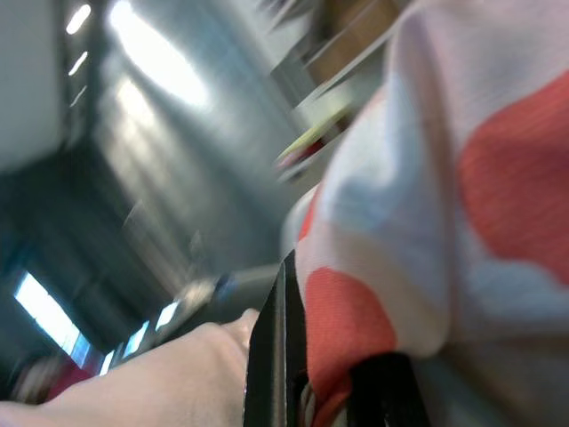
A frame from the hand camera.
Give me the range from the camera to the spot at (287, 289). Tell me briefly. 0.071m.
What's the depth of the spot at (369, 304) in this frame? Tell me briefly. The camera is 0.062m from the spot at (369, 304).
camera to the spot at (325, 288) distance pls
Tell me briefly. Approximately 0.064m.
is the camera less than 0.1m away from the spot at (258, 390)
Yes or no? yes
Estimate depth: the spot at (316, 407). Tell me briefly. Maybe 0.061m.
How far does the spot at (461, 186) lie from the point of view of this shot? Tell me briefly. Somewhere near 0.061m.
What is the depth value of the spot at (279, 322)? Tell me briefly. The depth is 0.067m.
